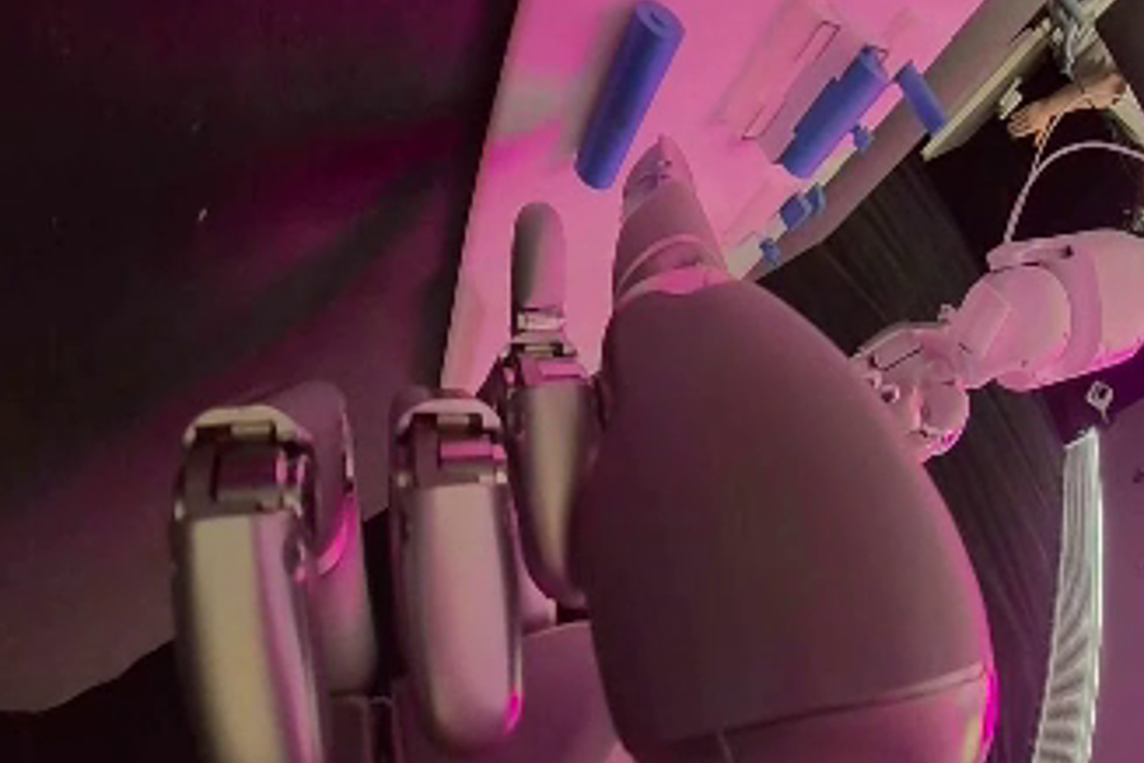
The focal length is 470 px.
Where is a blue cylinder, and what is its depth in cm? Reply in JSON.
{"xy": [652, 36], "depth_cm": 10.5}
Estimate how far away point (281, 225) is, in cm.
9.6
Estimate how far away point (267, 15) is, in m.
0.061
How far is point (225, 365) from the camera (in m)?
0.111
